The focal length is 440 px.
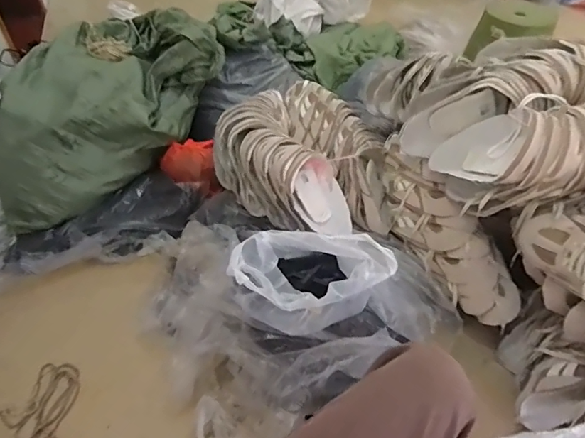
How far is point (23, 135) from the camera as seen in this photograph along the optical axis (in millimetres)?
1068

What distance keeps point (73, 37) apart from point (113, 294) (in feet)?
2.96

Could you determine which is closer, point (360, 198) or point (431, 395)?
point (431, 395)

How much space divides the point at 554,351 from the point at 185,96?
109.7 cm

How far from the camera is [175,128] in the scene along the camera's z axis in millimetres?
1251

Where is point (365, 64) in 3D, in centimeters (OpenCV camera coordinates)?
(25.9, -56.0, 157.6)

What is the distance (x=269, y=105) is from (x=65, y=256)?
671 millimetres

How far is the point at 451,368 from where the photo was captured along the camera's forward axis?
463 mm

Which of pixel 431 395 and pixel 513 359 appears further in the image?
pixel 513 359

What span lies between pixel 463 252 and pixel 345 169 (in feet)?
1.11

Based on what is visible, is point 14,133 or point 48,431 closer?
point 48,431

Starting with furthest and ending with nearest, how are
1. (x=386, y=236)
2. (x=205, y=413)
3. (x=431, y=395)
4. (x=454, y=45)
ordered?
1. (x=454, y=45)
2. (x=386, y=236)
3. (x=205, y=413)
4. (x=431, y=395)

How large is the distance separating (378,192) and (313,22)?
45.17 inches

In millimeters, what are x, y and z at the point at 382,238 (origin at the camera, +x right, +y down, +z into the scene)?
(210, 44, 1038)

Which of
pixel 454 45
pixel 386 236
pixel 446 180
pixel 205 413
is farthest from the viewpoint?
pixel 454 45

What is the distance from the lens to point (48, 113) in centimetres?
111.1

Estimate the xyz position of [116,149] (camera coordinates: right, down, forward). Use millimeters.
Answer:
(-474, -188, 1144)

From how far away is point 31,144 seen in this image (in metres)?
1.06

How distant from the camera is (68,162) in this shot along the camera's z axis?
1076 mm

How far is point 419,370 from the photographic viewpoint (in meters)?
0.47

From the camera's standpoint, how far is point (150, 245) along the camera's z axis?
1.15m

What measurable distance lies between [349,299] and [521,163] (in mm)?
373

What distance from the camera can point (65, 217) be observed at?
1.09 m
